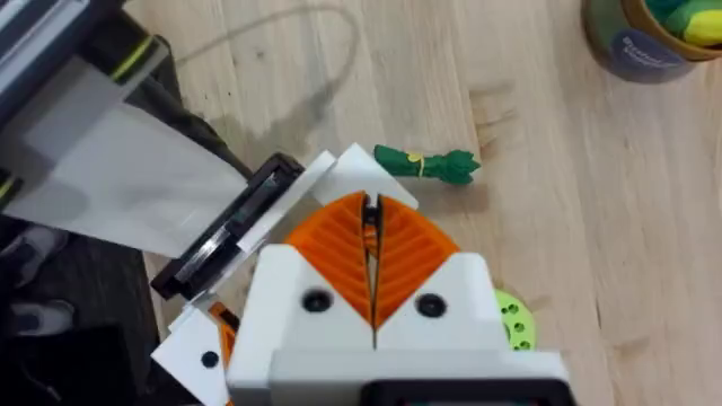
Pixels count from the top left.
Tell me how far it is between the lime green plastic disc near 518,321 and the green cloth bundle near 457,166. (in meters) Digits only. 0.168
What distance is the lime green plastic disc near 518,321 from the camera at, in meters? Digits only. 0.413
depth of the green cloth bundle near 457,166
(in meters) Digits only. 0.402
